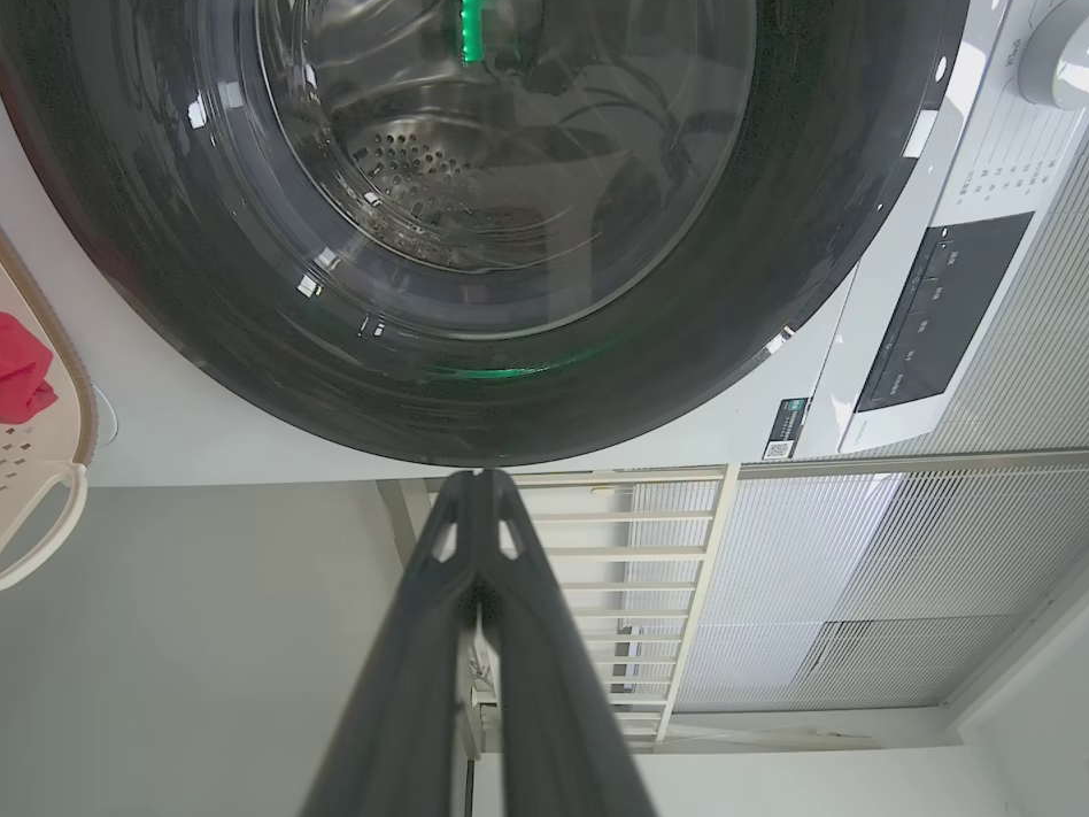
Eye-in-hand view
greater camera distance (the control panel, the white dial) ... The control panel.
the control panel tip-to-tip length ... 13.2 cm.
estimated 3D distance, the control panel to the white dial ... 15.7 cm.
